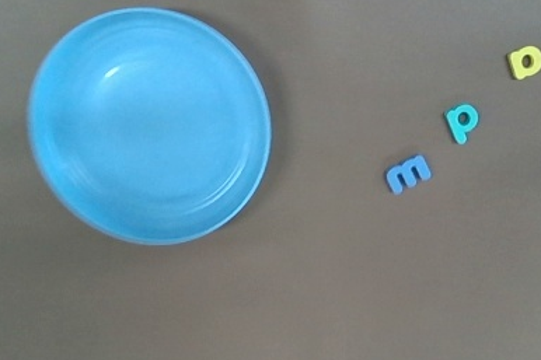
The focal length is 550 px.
### Give me the width of the blue plate, please. Give it in centimeters. Number only.
20

